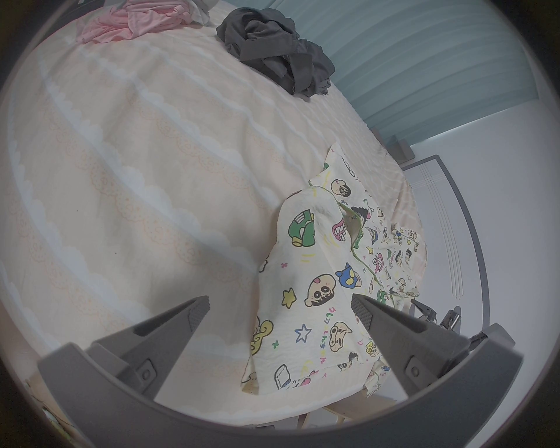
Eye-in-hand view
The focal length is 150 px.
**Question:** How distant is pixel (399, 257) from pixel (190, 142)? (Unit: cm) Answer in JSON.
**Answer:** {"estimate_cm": 62.1}

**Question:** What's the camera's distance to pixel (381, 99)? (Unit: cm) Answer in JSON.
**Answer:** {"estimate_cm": 89.0}

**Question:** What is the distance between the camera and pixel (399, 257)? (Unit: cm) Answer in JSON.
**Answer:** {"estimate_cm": 43.1}

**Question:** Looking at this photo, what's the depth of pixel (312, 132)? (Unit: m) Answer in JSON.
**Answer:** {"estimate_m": 0.274}

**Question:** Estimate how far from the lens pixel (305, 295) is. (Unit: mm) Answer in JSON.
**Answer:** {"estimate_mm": 157}

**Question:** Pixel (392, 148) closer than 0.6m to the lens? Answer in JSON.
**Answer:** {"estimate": false}

